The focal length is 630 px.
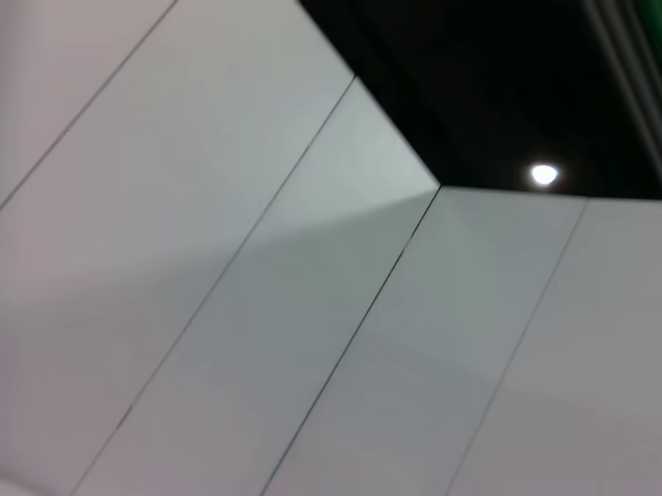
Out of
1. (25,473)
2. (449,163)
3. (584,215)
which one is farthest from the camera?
(449,163)

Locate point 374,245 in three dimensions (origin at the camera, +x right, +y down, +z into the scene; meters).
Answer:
(0.122, -0.017, 1.507)

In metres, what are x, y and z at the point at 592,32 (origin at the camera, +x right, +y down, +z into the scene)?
(1.132, -0.931, 2.688)

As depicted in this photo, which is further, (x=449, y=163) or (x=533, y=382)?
(x=449, y=163)

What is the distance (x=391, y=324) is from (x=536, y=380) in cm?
37.0

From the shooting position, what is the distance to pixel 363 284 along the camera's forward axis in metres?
1.495

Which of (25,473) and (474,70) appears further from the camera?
(474,70)

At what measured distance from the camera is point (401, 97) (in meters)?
3.649

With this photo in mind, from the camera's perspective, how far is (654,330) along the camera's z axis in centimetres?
110.3

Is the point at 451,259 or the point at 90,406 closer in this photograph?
the point at 90,406

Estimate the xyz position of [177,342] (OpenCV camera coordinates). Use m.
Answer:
(-0.281, 0.173, 1.211)

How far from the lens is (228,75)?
1231 millimetres

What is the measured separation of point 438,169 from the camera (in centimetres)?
413.0

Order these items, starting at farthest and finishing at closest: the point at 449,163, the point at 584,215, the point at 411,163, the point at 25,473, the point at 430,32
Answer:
the point at 449,163 > the point at 430,32 > the point at 411,163 > the point at 584,215 > the point at 25,473

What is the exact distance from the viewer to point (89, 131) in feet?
3.540

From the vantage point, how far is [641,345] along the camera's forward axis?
3.608ft

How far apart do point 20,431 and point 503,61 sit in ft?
8.982

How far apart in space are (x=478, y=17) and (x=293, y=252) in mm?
2039

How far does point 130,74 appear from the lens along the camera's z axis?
111.7cm

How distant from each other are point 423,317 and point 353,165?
381 millimetres

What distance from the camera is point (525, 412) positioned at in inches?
45.01

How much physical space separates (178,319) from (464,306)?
60.5cm

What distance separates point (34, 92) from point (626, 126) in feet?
9.474
